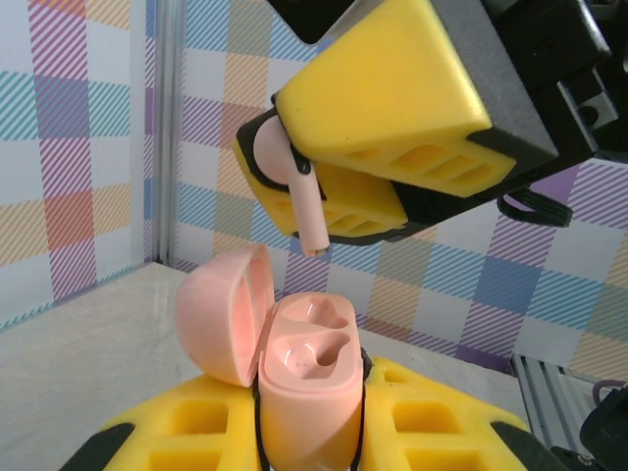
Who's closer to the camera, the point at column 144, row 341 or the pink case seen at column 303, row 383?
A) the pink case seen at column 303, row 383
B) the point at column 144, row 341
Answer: A) the pink case seen at column 303, row 383
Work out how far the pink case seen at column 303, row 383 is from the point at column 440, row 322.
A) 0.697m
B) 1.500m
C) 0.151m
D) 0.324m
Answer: A) 0.697m
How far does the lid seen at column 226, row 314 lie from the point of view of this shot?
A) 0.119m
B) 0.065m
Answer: B) 0.065m
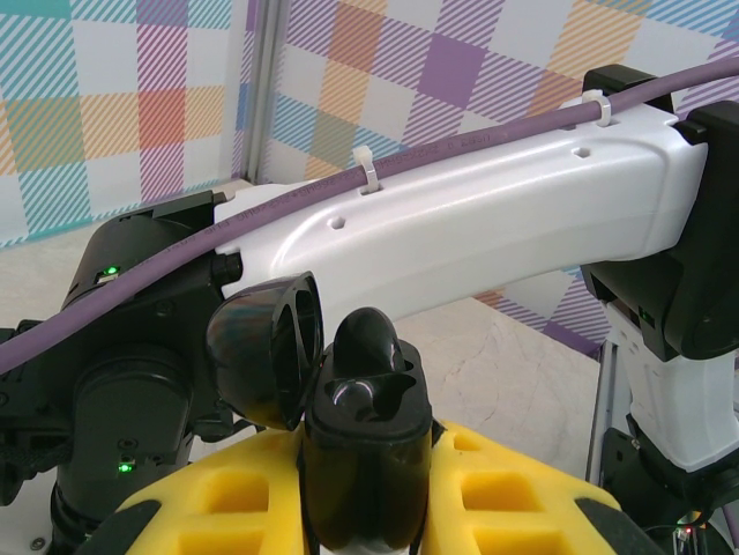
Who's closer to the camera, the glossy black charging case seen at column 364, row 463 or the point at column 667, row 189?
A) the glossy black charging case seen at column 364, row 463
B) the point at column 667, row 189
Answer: A) the glossy black charging case seen at column 364, row 463
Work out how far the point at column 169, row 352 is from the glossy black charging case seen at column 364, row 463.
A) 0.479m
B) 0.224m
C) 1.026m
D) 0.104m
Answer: D) 0.104m
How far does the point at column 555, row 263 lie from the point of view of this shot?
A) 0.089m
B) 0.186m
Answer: B) 0.186m
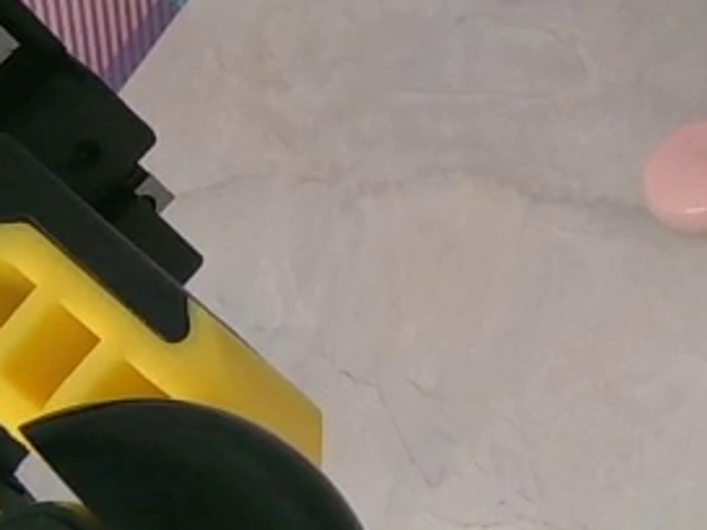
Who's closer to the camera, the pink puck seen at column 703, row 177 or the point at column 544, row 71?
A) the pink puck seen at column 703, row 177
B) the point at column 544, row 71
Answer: A) the pink puck seen at column 703, row 177
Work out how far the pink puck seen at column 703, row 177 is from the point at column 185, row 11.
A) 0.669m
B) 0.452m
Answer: B) 0.452m
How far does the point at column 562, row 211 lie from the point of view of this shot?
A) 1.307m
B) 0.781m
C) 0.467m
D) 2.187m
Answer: C) 0.467m
